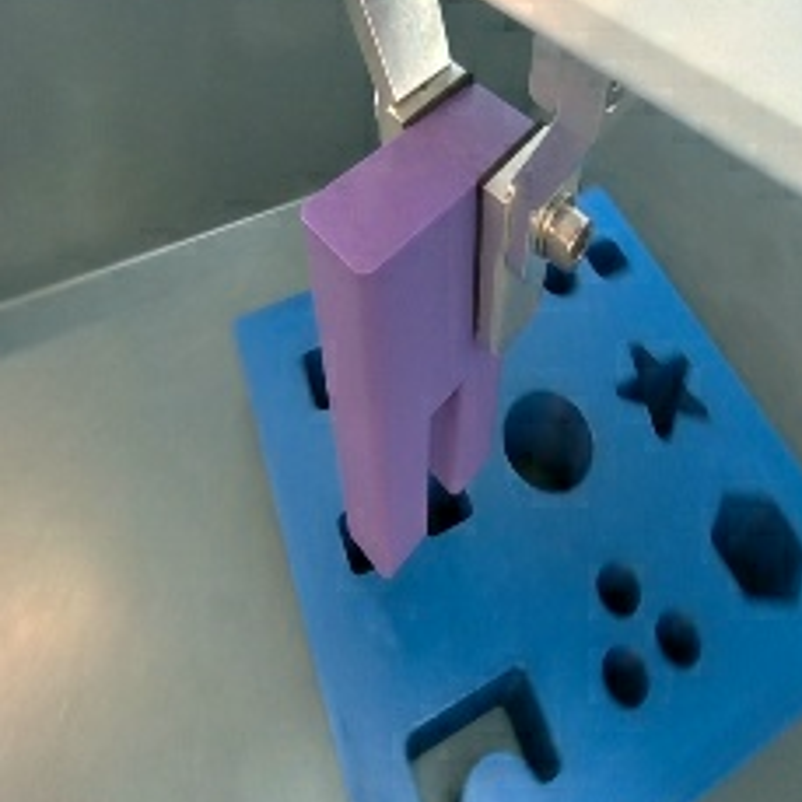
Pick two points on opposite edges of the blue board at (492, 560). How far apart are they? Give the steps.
Physical span ~ 22.8 cm
Endpoints: (306, 626), (788, 456)
Span in pixels = sqrt((788 - 306)**2 + (626 - 456)**2) = 511 px
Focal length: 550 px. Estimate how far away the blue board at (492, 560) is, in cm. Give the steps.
Depth = focal length * physical span / span in pixels = 550 * 22.8 / 511 = 24.5 cm
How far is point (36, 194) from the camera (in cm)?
32.1
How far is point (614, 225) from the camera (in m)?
0.328
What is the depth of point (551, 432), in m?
0.284
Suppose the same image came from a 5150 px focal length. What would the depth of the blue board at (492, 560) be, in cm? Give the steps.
Depth = focal length * physical span / span in pixels = 5150 * 22.8 / 511 = 229.8 cm
